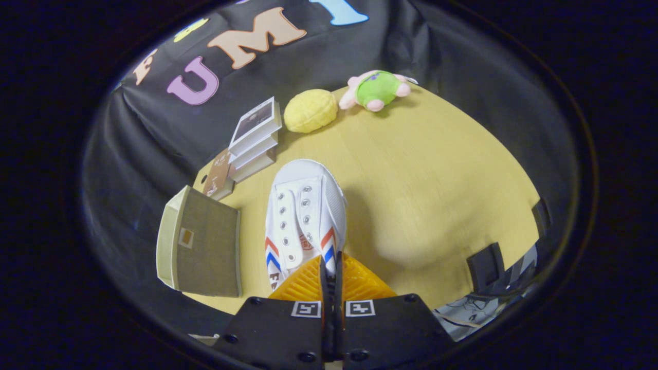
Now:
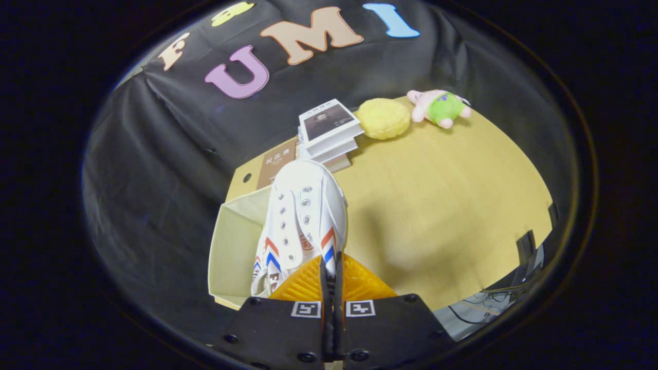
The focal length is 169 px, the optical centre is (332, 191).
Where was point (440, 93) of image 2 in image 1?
[371, 73]
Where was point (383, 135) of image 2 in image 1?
[303, 128]
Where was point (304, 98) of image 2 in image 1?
[252, 98]
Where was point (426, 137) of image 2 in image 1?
[355, 125]
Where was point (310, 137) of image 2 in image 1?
[235, 138]
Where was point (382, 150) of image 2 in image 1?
[305, 144]
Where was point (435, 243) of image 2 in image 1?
hidden
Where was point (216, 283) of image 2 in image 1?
[166, 271]
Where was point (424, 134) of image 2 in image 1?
[353, 122]
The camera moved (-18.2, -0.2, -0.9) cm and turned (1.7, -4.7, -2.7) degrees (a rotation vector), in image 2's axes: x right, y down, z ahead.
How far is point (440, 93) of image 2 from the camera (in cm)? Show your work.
Match in image 1: (371, 73)
Lens distortion: too large to triangulate
Depth: about 35.4 cm
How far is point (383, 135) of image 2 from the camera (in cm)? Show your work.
Match in image 1: (303, 128)
Lens distortion: too large to triangulate
Depth: about 45.2 cm
